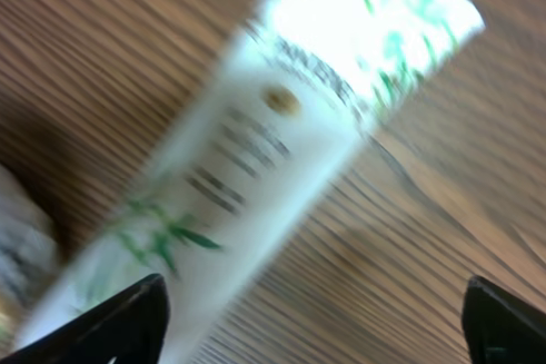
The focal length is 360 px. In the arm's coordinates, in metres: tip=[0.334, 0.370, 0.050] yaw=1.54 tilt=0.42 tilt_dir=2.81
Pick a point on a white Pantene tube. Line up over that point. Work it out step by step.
White Pantene tube: pixel (359, 26)
Where the gripper would land: (296, 243)
Offset right in the image ≈ 0.026 m
Offset up in the image ≈ 0.090 m
Image right, in the arm's axes = (cos(yaw), sin(yaw)) = (cos(1.54), sin(1.54)) = (0.031, 1.000)
Image up, in the arm's axes = (-sin(yaw), cos(yaw)) = (-1.000, 0.031)
Move = offset right × image right + offset up × image up = 0.026 × (0.031, 1.000) + 0.090 × (-1.000, 0.031) = (-0.089, 0.029) m
Goal = tip + move = (0.334, 0.370) + (-0.089, 0.029) = (0.245, 0.399) m
Length of the move = √((-0.089)² + 0.029²) = 0.094 m
Lined up to begin with (within 0.02 m)? 0.094 ≥ 0.02, so no
